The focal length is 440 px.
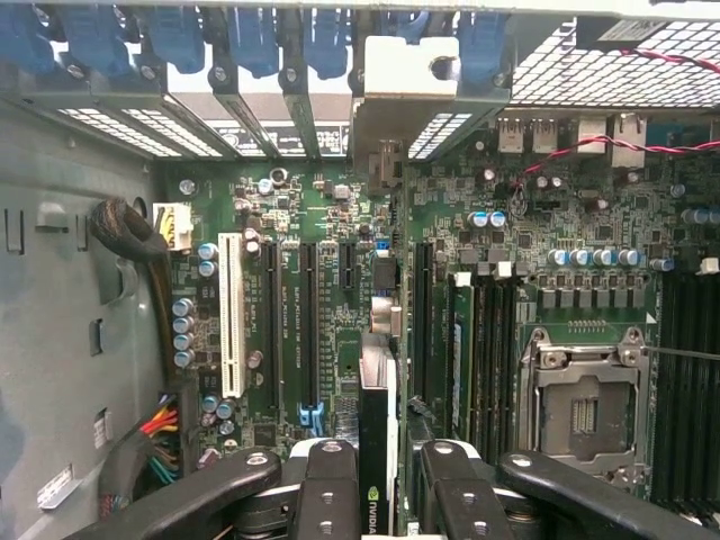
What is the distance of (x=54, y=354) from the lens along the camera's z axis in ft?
0.504

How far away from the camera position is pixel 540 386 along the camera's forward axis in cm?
24.6

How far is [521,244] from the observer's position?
24.4cm

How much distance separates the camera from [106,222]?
0.173m

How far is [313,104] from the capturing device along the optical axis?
14.2cm

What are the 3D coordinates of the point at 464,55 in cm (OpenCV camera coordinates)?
(2.9, -6.0, 11.9)

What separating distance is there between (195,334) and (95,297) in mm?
67

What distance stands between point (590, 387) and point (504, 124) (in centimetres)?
15.5

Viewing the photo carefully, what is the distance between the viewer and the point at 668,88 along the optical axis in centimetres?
18.0

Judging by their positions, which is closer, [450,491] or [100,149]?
[450,491]

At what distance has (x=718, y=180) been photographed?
9.71 inches

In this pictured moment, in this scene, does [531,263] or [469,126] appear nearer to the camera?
[469,126]

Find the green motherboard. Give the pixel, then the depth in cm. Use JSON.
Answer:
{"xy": [338, 225], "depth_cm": 24.0}

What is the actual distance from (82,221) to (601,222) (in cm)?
25.4

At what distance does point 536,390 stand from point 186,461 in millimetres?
192

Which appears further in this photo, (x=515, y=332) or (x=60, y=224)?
(x=515, y=332)

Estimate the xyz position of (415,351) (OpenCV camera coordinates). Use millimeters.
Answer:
(31, 42, 243)

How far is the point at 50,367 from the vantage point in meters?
0.152

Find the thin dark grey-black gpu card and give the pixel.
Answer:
(378,395)
